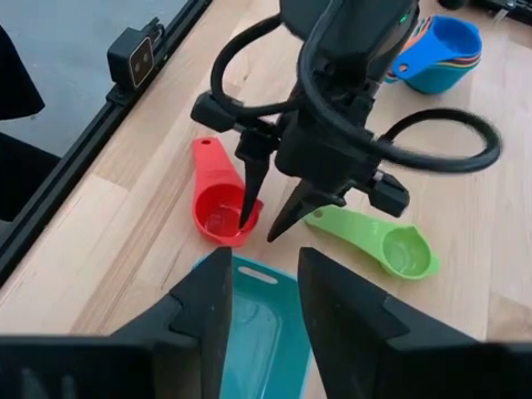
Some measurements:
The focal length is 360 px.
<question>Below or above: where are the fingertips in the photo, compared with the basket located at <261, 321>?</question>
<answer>Above.</answer>
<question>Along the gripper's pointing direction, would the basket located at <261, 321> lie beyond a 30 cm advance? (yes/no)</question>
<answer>No.</answer>
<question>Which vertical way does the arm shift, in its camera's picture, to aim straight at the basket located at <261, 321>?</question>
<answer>down</answer>
